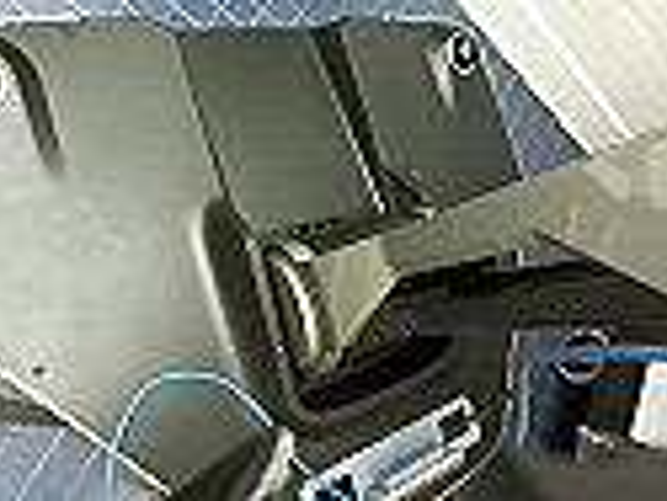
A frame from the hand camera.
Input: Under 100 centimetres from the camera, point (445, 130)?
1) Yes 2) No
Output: 1
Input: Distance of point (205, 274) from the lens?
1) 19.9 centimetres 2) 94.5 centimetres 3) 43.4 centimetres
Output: 3
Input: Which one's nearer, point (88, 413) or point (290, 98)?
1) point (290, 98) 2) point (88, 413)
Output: 2
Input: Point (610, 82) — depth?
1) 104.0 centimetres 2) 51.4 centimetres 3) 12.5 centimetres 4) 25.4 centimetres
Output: 1
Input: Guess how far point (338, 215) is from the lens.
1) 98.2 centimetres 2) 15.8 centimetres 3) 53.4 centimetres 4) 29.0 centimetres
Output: 3
